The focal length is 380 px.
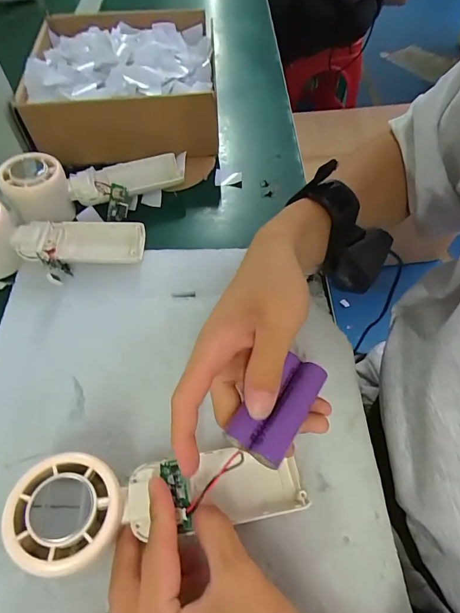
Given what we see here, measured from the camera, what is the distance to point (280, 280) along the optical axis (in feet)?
0.771

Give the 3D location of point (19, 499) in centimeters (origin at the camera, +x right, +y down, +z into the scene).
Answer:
(-10.6, 9.8, 19.2)

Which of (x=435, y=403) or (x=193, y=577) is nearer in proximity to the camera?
(x=193, y=577)

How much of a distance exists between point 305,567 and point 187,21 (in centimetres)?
58.8

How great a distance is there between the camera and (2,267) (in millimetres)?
341

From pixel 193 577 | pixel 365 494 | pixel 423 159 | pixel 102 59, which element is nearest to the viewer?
pixel 193 577

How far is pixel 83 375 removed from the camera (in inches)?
11.22

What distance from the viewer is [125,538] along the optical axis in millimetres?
213

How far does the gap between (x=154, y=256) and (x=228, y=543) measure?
23.5cm

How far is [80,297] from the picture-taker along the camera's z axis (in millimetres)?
318

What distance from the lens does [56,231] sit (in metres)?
0.347

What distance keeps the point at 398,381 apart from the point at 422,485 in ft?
0.279

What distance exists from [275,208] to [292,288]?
0.198 m

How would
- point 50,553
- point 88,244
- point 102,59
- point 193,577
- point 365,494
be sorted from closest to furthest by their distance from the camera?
point 50,553 < point 193,577 < point 365,494 < point 88,244 < point 102,59

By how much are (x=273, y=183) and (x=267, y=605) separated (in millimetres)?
364

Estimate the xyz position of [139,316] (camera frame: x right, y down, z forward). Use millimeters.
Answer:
(-74, 9, 313)

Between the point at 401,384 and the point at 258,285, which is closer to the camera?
the point at 258,285

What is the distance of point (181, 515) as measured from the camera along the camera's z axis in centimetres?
21.3

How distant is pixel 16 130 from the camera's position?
1.265 feet

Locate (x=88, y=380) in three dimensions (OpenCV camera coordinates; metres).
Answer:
(-0.106, 0.055, 0.284)

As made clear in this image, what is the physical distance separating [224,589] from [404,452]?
0.167 meters

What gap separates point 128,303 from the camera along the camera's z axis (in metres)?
0.320

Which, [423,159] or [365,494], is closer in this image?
[365,494]
